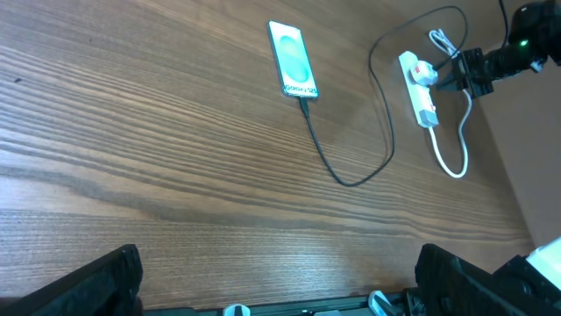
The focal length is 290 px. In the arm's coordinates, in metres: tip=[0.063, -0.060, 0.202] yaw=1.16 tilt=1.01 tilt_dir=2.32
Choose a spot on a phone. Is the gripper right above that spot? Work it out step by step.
Phone: at (289, 48)
Going straight down, the gripper lands at: (154, 276)
Error right in the image ~ 0.150 m
Error up in the image ~ 0.363 m
Image right, in the arm's axes = (cos(yaw), sin(yaw)) = (cos(1.16), sin(1.16)) = (0.399, 0.917)
Image up, in the arm's axes = (-sin(yaw), cos(yaw)) = (-0.917, 0.399)
Move = error right * image right + error up * image up = 0.150 * (0.399, 0.917) + 0.363 * (-0.917, 0.399) = (-0.273, 0.282) m
Goal = tip + move = (0.063, -0.060) + (-0.273, 0.282) = (-0.210, 0.222) m
Length of the move = sqrt((-0.273)**2 + 0.282**2) = 0.392 m
Lined up (within 0.02 m)? 0.392 >= 0.02, so no
